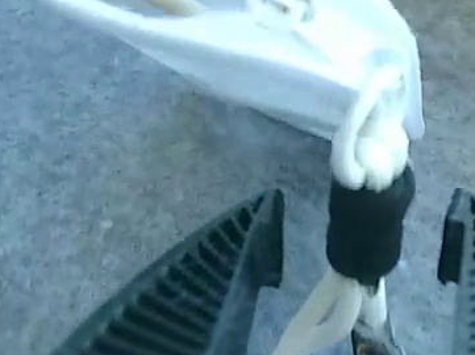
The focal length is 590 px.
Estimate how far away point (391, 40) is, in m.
0.11
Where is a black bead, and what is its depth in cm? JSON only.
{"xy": [369, 225], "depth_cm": 11.9}
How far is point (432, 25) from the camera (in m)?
0.39
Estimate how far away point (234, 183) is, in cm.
27.7
